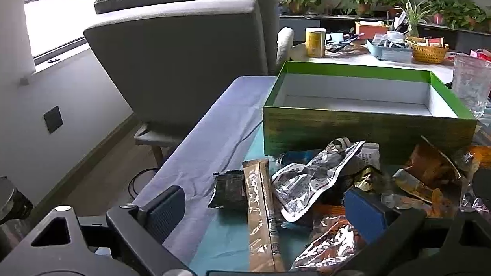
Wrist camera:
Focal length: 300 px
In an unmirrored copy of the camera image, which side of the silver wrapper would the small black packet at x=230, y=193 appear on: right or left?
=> left
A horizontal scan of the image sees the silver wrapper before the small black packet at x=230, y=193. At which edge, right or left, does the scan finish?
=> left
